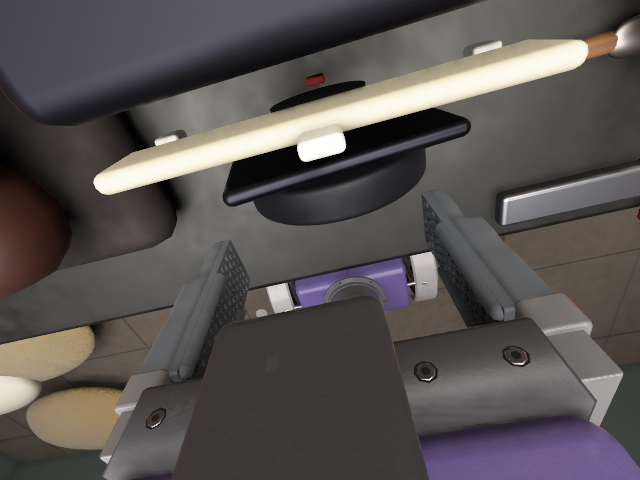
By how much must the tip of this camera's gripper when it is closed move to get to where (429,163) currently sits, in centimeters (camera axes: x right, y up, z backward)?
(10.9, 7.9, -16.2)

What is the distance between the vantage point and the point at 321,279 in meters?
0.965

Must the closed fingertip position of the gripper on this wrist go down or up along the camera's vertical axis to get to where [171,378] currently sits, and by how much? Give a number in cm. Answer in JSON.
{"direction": "down", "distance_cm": 4.2}

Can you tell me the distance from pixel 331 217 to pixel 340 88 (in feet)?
0.234

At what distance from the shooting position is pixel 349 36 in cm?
11.5

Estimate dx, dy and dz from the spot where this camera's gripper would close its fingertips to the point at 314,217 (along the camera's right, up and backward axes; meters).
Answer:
(-0.007, 0.011, 0.011)

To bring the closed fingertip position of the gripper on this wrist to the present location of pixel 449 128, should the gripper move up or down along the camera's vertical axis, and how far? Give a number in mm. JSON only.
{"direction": "up", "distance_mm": 46}

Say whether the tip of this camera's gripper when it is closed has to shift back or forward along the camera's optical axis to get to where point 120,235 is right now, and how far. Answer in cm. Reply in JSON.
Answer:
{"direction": "forward", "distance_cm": 13.1}

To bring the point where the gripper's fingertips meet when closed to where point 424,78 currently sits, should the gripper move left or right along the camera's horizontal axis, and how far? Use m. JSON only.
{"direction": "right", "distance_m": 0.028}

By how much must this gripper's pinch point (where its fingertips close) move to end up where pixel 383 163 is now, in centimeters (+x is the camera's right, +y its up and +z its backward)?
(2.4, 3.5, 1.7)

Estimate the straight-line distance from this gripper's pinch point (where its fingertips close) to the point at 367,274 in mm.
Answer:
802

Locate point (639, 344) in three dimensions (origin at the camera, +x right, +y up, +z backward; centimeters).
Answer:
(177.1, -57.9, -172.0)

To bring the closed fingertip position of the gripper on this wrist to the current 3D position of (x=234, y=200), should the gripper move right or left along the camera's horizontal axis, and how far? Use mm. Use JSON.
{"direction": "left", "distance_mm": 40}

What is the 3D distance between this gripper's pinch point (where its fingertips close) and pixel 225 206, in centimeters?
21.7

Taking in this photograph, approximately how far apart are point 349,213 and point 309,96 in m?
0.072

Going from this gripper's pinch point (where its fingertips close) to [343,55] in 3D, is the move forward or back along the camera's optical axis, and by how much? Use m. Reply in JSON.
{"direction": "forward", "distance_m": 0.108}

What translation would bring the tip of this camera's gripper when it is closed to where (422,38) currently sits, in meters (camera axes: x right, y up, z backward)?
(0.082, 0.169, -0.103)

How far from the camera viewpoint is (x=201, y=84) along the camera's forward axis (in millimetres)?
125

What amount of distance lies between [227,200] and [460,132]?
10.1 centimetres

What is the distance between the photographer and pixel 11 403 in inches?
56.38
